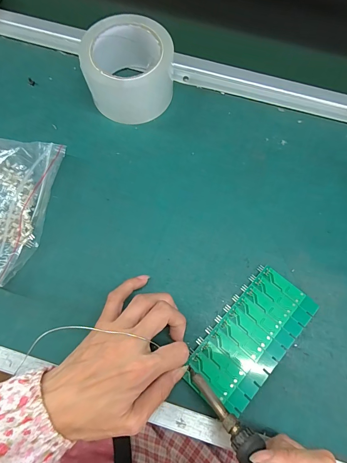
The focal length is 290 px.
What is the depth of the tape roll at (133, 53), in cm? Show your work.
Edge pixels: (127, 14), (127, 124)
True span: about 13.2 cm
Span in the image = 124 - 14 = 110 px
Distance from the camera = focal length * true span / span in the image = 290 * 13.2 / 110 = 34.8 cm
